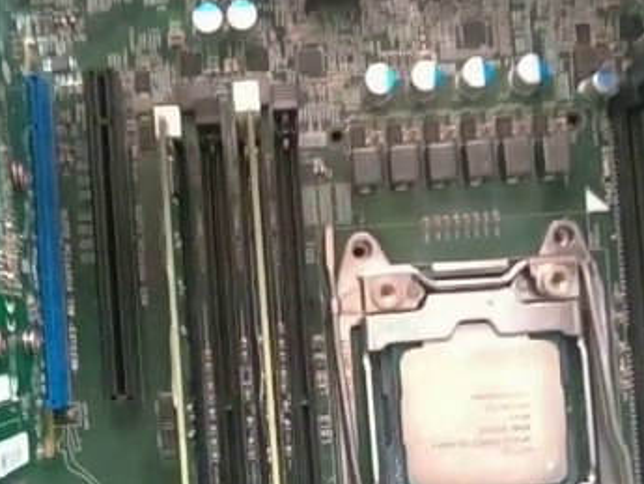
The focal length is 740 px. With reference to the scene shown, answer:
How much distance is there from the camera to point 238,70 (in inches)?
8.32

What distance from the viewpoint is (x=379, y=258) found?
206 mm

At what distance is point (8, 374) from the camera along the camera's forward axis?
160 millimetres

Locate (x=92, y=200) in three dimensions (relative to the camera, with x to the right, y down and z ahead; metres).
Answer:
(-0.063, -0.011, 0.202)

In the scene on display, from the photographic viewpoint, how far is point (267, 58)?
0.696 ft

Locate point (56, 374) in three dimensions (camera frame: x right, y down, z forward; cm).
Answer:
(-7.1, 3.5, 19.0)

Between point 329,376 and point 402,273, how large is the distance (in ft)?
0.113

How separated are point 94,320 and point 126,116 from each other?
5.7 centimetres

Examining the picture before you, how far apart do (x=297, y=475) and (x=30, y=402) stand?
2.88 inches

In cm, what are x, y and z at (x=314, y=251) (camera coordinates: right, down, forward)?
(-0.2, 0.3, 20.7)

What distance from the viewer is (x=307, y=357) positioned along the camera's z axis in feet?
0.659

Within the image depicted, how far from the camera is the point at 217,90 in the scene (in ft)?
0.689

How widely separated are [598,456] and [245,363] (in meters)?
0.099

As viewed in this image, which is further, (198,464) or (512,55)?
(512,55)

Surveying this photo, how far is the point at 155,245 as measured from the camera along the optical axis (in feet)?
0.662

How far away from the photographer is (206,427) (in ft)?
0.643

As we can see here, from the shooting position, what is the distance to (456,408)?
0.649 ft

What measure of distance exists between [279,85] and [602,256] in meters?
0.101

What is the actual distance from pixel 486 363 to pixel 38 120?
13.7 cm
